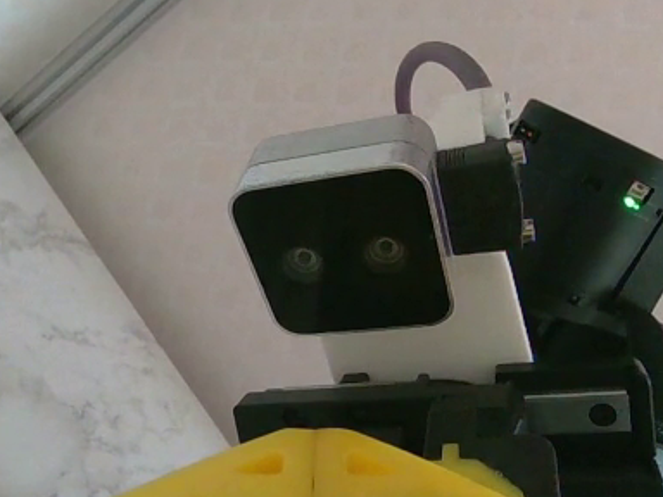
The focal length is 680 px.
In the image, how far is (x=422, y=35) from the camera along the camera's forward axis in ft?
2.565

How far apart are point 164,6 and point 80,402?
1.677 ft

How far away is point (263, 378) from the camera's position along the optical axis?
778mm

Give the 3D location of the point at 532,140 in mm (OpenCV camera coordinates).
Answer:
(63, -34, 215)

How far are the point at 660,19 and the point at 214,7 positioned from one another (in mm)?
507

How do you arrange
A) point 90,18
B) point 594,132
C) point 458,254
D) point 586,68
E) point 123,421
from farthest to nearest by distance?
point 90,18 > point 586,68 > point 123,421 > point 594,132 > point 458,254

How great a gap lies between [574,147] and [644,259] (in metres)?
0.048

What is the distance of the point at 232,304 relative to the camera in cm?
79.1

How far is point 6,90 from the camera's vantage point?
2.664 feet

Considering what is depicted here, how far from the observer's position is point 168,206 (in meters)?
0.812

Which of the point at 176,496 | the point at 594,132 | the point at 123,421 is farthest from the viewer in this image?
the point at 123,421

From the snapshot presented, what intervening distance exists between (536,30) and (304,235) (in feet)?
2.323

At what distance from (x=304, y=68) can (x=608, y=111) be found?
34.4 centimetres

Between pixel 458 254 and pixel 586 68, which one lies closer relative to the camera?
pixel 458 254

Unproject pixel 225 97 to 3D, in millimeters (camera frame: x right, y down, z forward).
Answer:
(-128, -182, 811)

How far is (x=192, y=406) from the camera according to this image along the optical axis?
27.99 inches

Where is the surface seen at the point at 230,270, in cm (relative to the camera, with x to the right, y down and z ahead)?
(-11.9, 2.6, 79.5)

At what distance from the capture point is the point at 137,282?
2.655ft

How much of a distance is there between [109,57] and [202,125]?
15.1 centimetres

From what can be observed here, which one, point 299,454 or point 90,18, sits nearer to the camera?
point 299,454

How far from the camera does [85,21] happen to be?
0.803m

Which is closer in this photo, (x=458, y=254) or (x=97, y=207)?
(x=458, y=254)

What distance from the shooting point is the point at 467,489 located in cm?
7.4
